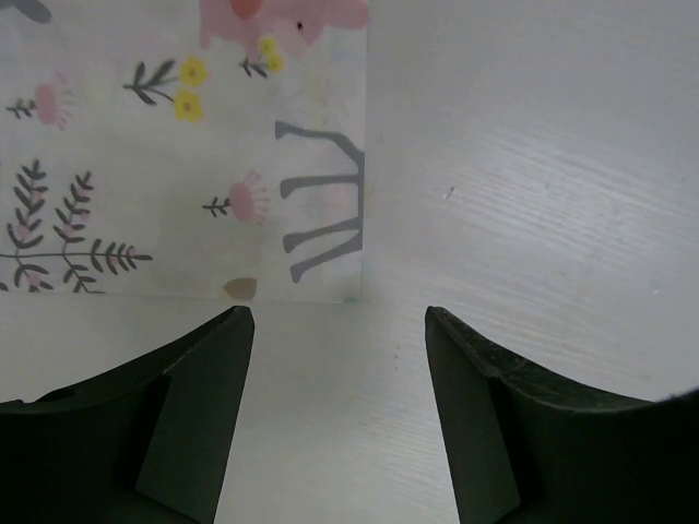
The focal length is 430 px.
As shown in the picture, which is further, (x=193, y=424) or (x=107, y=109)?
(x=107, y=109)

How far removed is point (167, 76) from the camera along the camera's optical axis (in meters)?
0.190

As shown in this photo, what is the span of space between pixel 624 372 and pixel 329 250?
0.147 m

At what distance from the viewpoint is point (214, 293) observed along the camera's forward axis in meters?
0.202

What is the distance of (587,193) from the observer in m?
0.186

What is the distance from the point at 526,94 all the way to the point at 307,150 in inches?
3.85

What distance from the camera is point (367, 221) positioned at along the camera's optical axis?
0.193 metres

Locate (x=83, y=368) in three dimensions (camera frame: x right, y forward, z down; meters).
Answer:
(-0.134, 0.211, 0.050)

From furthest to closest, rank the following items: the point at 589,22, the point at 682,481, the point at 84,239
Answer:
1. the point at 84,239
2. the point at 589,22
3. the point at 682,481

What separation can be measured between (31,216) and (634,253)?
0.916 feet

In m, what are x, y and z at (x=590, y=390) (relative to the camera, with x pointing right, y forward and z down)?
(0.043, 0.077, 0.022)

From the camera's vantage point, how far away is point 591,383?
19.6cm

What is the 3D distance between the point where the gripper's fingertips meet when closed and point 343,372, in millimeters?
63

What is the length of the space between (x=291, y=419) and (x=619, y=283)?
0.541 feet

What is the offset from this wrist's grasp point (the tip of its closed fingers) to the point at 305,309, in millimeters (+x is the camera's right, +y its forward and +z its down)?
(-16, 51, 3)

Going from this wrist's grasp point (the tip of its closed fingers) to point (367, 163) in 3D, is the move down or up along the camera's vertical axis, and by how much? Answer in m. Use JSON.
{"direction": "up", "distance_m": 0.063}

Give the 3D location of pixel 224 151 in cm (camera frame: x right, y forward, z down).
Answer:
(-5.8, 19.2, -5.3)

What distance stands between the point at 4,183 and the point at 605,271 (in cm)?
28.1

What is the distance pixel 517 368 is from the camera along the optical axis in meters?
0.088

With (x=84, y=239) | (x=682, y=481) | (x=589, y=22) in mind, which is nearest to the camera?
(x=682, y=481)

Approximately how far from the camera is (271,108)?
0.620ft

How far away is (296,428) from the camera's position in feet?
0.683

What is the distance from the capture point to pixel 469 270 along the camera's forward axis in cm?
19.3

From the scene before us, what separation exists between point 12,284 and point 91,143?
0.080 metres

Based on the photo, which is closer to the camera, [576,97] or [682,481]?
[682,481]

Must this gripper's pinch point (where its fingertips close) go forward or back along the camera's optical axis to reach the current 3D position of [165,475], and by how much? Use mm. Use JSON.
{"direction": "back", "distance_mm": 67}

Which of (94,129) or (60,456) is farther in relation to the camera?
(94,129)
